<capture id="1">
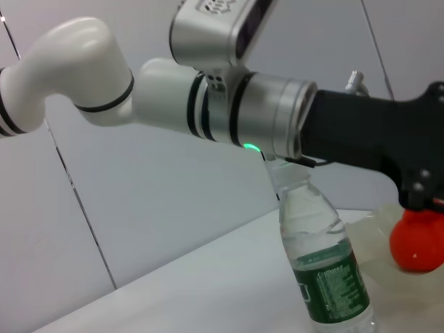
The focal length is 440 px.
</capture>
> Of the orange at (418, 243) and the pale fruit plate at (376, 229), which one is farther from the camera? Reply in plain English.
I'd go with the pale fruit plate.
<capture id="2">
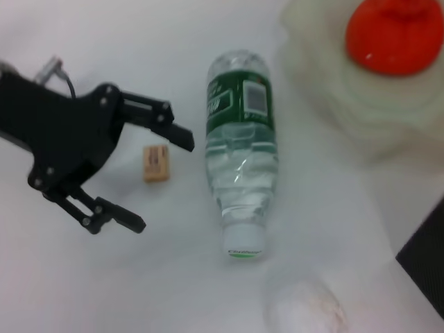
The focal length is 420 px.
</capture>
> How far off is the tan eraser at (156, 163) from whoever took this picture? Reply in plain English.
Around 38.2cm.
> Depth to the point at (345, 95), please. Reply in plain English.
Looks like 39.3cm.
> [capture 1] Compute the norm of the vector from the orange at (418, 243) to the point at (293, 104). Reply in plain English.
Best guess: 26.2cm.
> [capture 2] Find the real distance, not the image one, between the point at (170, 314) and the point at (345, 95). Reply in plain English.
24.7cm
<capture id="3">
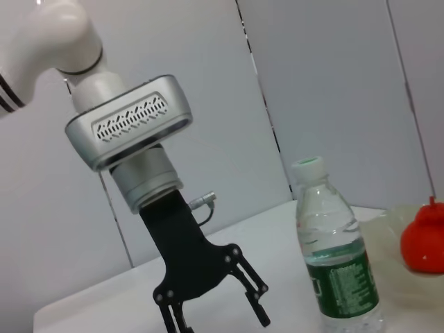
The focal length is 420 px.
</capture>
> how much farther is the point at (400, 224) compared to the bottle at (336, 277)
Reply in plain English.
15.8cm behind.
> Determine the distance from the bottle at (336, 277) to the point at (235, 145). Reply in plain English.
Close to 58.7cm.
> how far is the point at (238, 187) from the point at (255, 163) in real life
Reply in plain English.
About 7.1cm.
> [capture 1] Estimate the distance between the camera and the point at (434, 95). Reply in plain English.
Depth: 29.9cm.
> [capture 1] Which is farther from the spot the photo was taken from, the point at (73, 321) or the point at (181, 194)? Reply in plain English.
It's the point at (181, 194).
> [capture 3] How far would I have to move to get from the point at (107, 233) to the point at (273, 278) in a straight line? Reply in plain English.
~39.8cm
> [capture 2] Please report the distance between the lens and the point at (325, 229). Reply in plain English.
That's 34.1cm.
